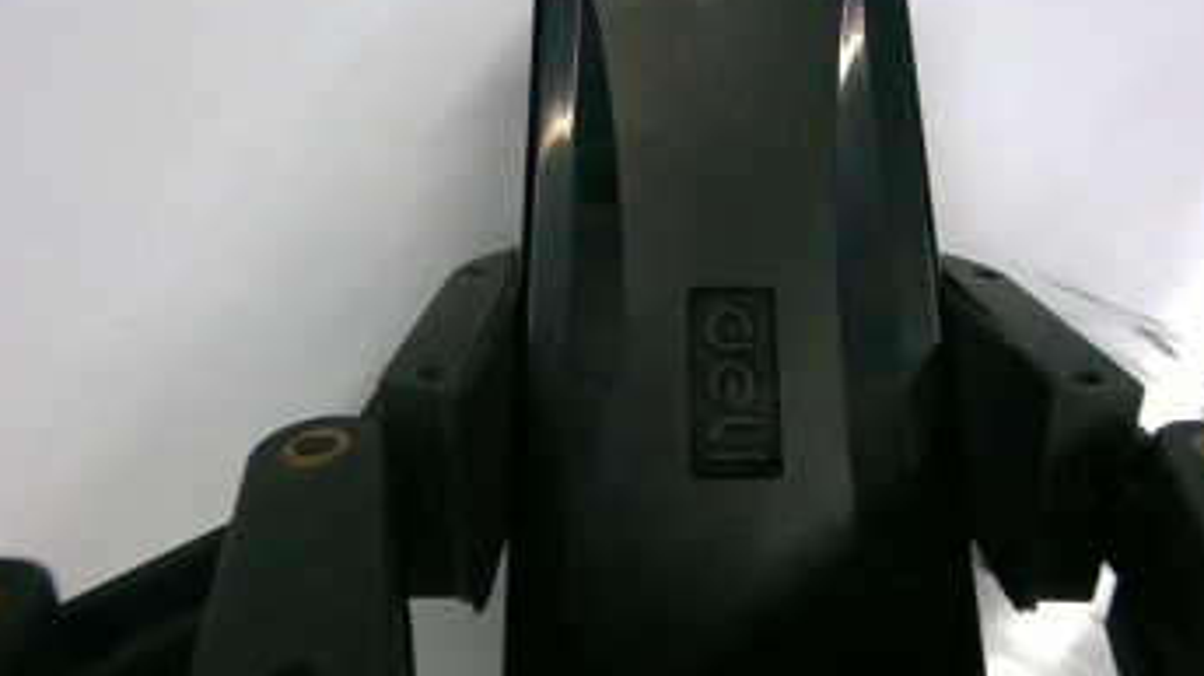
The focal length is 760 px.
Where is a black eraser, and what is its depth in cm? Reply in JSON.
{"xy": [726, 274], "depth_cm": 8.0}
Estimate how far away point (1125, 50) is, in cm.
12.6
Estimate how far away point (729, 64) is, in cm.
8.7
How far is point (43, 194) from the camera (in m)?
0.139
